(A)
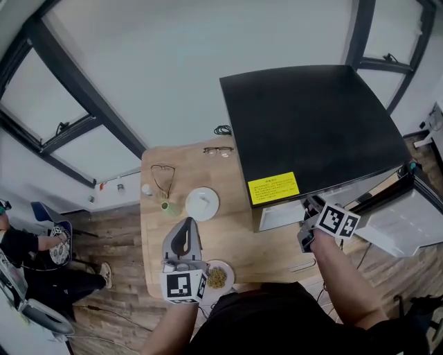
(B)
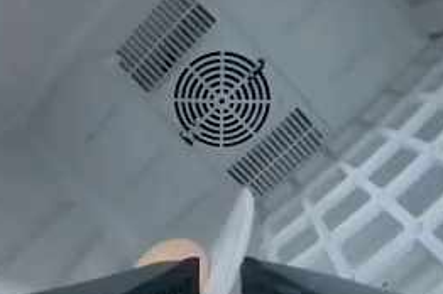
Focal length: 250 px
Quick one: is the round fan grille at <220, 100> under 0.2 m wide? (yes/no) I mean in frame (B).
yes
